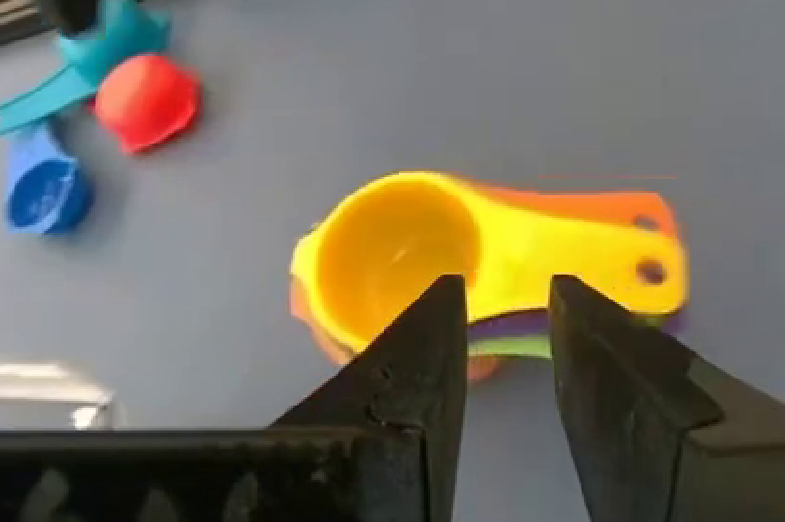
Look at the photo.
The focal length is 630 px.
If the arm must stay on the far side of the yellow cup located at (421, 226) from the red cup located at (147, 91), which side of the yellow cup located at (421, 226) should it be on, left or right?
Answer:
Right.
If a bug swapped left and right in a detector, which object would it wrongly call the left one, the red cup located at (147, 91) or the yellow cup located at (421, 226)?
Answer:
The yellow cup.
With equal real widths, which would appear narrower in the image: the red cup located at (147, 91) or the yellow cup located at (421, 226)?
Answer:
The red cup.
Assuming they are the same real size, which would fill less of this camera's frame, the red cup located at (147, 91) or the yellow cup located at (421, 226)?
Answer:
The red cup.
